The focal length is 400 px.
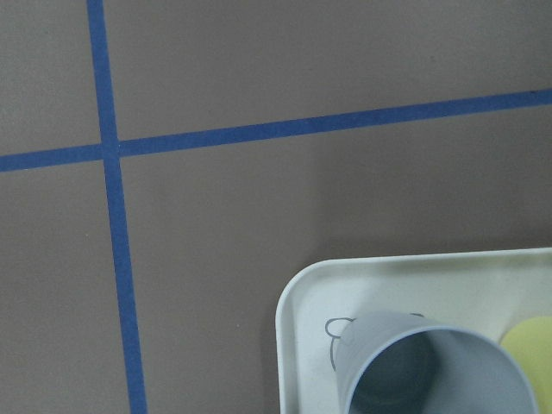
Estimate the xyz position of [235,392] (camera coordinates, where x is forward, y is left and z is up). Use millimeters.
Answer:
(238, 25, -108)

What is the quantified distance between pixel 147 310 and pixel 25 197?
3.97 inches

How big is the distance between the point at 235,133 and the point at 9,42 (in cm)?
15.2

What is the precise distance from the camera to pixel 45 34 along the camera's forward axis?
24.8cm

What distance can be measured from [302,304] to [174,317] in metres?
0.077

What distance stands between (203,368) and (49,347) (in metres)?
0.092

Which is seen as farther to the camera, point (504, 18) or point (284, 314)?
point (504, 18)

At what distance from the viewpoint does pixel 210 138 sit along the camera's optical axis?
0.808 ft

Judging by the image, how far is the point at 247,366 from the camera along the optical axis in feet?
0.783

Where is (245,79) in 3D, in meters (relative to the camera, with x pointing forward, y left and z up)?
(0.248, 0.019, 0.080)

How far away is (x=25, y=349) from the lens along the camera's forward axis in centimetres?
23.8

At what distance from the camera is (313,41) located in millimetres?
250

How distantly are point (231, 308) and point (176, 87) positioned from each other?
139 millimetres

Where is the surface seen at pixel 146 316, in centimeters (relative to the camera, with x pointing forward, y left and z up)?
(24.0, 7.8, -6.4)

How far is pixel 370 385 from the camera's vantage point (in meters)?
0.237

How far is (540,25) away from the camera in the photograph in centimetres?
25.3

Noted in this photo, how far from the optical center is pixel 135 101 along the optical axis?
9.71 inches

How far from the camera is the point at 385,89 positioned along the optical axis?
0.249 meters

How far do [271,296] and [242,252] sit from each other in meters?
0.032
